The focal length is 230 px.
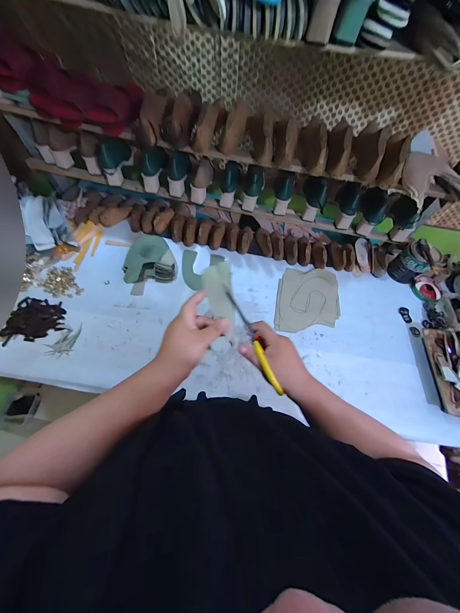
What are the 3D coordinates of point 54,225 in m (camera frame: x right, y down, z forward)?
(-0.600, -0.277, 0.795)

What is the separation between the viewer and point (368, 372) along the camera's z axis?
2.386 ft

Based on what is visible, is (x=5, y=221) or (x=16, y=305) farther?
(x=5, y=221)

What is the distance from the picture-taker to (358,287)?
0.859 meters

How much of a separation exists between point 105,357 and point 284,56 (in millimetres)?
1099

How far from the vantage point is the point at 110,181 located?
2.796ft

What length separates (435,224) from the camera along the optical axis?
3.708 feet

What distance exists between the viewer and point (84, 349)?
710 mm

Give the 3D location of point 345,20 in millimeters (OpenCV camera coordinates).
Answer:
(218, -542, 438)

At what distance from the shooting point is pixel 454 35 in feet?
1.331

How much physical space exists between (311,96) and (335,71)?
8.8 centimetres

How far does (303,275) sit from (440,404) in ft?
1.871

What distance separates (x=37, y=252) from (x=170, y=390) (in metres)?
0.806

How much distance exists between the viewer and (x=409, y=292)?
86.8cm

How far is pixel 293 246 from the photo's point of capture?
87.9 cm

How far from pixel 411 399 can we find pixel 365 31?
35.62 inches

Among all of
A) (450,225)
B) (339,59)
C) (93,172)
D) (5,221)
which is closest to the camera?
(339,59)

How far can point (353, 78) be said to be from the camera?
0.754 m

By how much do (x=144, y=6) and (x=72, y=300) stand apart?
75.0 centimetres

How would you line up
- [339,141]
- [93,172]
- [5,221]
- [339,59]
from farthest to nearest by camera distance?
[5,221] → [93,172] → [339,59] → [339,141]

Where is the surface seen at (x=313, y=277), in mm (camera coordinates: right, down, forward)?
(313, -108, 869)

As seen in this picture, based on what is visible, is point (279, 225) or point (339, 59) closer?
point (339, 59)

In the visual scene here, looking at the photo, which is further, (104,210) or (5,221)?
(5,221)
